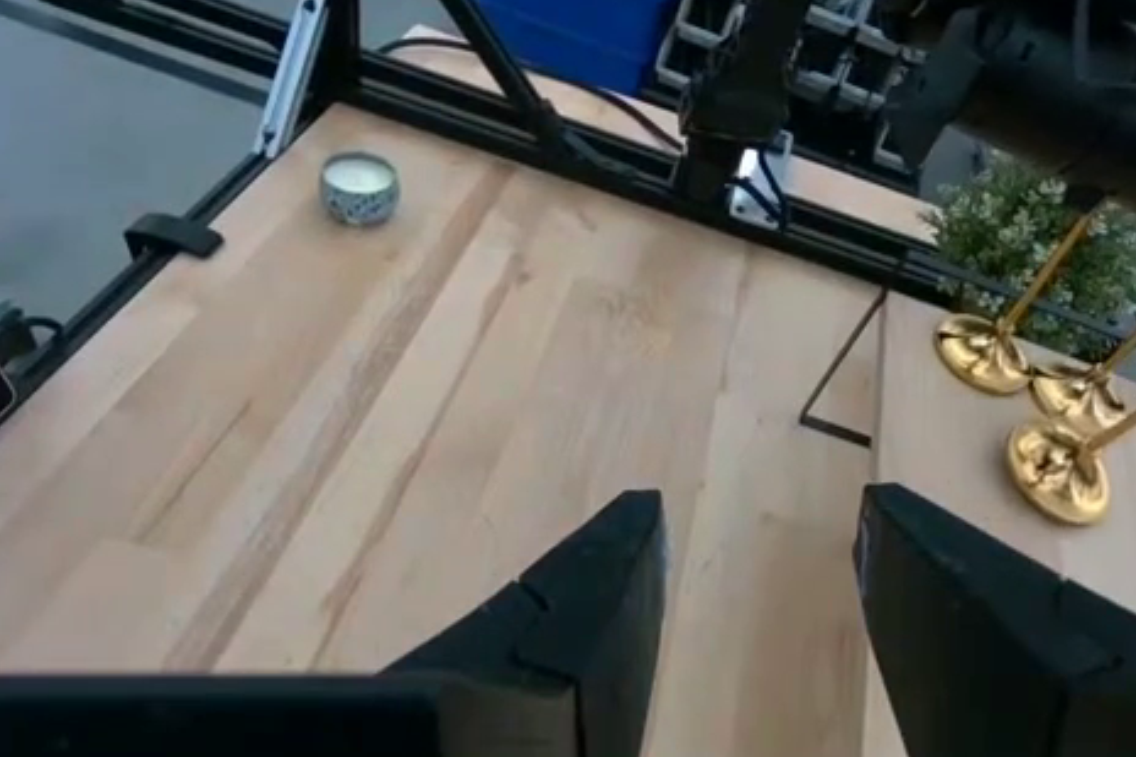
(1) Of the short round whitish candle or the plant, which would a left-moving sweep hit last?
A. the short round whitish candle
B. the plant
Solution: A
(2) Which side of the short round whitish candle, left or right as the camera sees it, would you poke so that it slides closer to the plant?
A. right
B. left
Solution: B
